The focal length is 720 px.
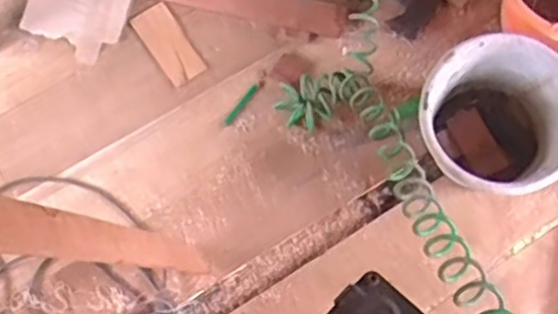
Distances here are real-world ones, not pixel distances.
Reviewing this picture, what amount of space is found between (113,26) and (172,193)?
354 millimetres

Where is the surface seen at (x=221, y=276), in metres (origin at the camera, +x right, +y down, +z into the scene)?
(-0.109, 0.225, 1.347)

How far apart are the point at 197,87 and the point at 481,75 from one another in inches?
21.33

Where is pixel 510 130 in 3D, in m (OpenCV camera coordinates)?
(0.430, -0.048, 1.338)

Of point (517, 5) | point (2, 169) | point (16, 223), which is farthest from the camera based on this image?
point (2, 169)

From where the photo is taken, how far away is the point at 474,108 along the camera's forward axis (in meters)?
1.35

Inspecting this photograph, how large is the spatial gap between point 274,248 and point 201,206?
0.528 feet

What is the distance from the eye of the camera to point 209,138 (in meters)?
1.41

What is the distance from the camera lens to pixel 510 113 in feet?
4.42

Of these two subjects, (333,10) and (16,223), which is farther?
(333,10)

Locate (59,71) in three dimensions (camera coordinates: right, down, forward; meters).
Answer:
(-0.431, -0.167, 1.423)

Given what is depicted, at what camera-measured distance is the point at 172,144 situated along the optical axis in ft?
4.63

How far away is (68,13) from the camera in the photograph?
56.47 inches

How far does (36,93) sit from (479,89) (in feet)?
2.80

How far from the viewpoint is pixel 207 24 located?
1446mm

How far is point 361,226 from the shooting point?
1365 millimetres

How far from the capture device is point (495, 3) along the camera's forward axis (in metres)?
1.39

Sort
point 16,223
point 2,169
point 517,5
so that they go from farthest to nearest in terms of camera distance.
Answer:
point 2,169 > point 517,5 > point 16,223

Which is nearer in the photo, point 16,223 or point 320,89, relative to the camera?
point 16,223

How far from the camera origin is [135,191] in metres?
1.39

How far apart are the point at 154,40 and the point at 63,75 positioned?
19.0 cm

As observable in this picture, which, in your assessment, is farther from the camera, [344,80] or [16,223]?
[344,80]

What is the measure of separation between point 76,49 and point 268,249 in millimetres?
547
